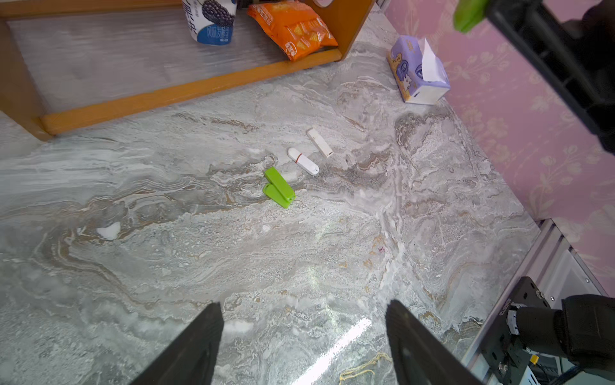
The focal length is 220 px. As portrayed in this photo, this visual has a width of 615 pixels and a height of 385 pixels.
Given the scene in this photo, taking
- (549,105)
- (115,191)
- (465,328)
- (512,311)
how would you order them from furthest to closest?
(549,105) → (512,311) → (465,328) → (115,191)

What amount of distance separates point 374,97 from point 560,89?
41.6 centimetres

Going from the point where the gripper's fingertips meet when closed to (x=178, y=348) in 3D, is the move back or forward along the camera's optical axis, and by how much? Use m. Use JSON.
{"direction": "back", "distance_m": 0.027}

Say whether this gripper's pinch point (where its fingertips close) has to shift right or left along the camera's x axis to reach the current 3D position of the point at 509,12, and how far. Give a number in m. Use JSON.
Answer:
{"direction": "right", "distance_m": 0.078}

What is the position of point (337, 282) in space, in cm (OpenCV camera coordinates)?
(4.7, 12.5, 31.0)

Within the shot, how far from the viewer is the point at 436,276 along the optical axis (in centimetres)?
36.8

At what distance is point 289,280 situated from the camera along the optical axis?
289mm

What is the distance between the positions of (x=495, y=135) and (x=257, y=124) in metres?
0.618

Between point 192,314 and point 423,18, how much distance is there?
81.6cm

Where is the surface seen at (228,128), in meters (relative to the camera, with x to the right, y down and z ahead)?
(-0.119, -0.088, 0.337)

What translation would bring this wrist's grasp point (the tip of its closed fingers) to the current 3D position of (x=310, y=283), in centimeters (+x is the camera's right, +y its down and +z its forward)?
(0.8, 7.1, 20.2)

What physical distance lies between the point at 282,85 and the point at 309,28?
11.8 centimetres

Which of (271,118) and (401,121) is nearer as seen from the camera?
(271,118)

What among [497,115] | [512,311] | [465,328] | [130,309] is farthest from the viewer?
[497,115]

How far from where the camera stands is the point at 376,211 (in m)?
0.373

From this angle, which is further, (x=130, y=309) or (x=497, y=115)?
(x=497, y=115)

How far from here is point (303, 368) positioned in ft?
0.855

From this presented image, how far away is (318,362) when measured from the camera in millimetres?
268

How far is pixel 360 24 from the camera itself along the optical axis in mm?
395

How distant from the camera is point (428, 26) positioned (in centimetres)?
59.7

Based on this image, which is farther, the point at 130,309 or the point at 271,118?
the point at 271,118

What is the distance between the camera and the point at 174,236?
0.264m

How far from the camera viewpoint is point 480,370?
1.101 feet

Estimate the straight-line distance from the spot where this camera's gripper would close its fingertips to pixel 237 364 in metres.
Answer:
0.212

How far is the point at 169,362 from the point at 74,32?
0.452 meters

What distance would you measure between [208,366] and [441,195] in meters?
0.480

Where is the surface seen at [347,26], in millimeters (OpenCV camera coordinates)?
(81, -293, 415)
